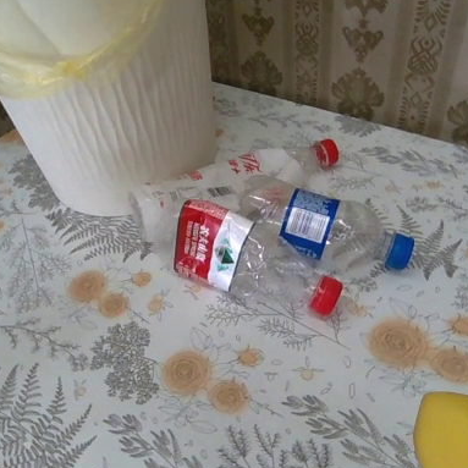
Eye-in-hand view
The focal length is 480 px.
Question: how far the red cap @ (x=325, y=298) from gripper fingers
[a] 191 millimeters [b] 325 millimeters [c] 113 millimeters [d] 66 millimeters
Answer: [b] 325 millimeters

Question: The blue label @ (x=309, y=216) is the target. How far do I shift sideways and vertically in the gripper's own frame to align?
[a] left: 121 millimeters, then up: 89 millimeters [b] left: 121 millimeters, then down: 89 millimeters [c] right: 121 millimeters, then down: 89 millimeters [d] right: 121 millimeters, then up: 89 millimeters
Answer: [c] right: 121 millimeters, then down: 89 millimeters

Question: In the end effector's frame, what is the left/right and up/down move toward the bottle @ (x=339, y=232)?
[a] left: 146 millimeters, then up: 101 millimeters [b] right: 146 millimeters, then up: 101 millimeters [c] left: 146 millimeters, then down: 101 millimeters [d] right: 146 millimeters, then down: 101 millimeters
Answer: [d] right: 146 millimeters, then down: 101 millimeters

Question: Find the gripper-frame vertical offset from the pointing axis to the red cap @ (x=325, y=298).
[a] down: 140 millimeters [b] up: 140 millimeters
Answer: [a] down: 140 millimeters

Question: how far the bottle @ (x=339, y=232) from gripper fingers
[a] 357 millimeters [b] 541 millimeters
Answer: [a] 357 millimeters

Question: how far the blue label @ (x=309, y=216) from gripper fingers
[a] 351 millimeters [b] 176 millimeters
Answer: [a] 351 millimeters

